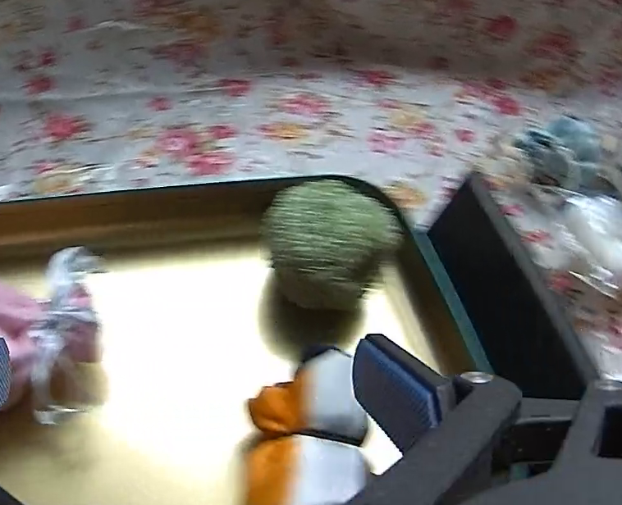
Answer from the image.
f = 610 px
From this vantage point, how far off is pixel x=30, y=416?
239 millimeters

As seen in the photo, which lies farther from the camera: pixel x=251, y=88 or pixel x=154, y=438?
pixel x=251, y=88

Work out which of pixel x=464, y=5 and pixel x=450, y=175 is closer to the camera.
pixel x=450, y=175

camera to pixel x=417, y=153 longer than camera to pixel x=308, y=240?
yes

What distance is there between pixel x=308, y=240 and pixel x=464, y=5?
301 millimeters

